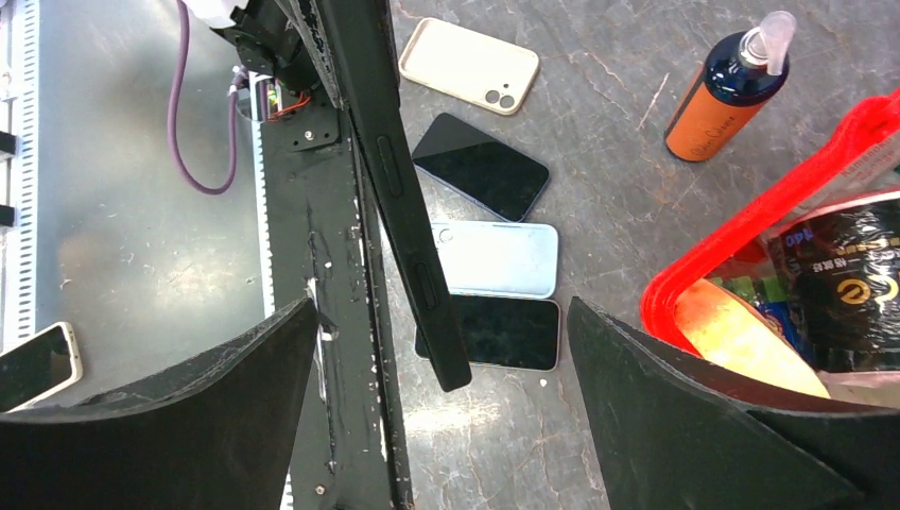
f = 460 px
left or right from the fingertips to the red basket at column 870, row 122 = right
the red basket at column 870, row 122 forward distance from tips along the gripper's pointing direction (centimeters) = 9.9
